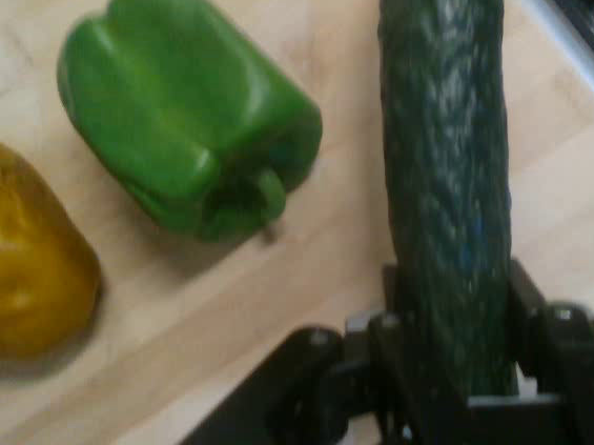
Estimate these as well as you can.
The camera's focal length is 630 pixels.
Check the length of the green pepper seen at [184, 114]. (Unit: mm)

approx. 89 millimetres

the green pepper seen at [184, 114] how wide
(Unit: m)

approx. 0.057 metres

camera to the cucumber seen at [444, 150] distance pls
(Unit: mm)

approx. 158 millimetres

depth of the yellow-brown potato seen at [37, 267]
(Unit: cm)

approx. 20.5 centimetres

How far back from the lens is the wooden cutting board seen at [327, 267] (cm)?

approx. 24.1 centimetres

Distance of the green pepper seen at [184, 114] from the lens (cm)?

approx. 18.8 centimetres

